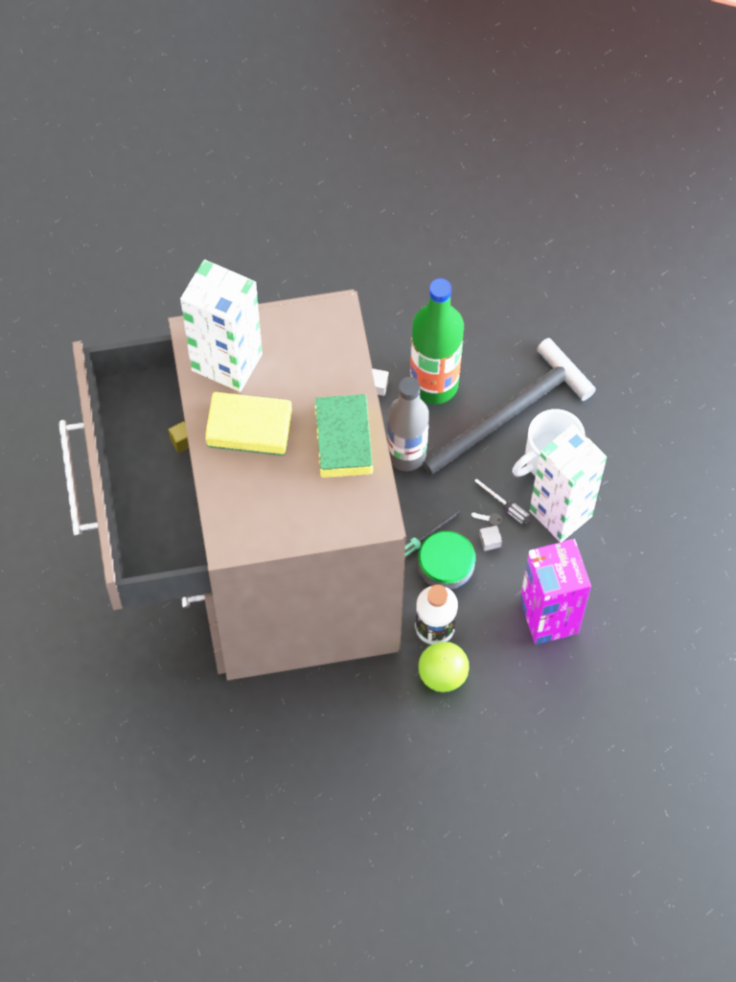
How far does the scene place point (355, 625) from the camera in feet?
10.133

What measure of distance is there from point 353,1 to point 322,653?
3.912 feet

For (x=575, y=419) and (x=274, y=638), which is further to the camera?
(x=575, y=419)

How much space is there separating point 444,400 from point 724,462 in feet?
1.455

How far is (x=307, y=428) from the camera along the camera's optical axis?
2.891 metres

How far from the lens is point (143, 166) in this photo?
356.2 cm

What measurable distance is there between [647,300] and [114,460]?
37.91 inches

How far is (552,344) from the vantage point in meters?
3.403

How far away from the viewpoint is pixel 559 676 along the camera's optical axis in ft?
10.522

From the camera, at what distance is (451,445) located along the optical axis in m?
3.331

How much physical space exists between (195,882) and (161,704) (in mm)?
271

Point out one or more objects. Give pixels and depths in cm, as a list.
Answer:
- block (179, 436): 295.9 cm
- sponge (343, 435): 285.4 cm

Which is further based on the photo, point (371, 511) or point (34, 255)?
point (34, 255)

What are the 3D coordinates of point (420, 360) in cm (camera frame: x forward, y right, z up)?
(327.2, 7.9, 19.7)

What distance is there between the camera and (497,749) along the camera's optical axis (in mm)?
3161

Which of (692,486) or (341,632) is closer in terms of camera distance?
(341,632)

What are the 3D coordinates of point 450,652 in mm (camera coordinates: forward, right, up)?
(3153, 120, -234)

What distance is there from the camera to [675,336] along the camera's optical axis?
343.8 cm
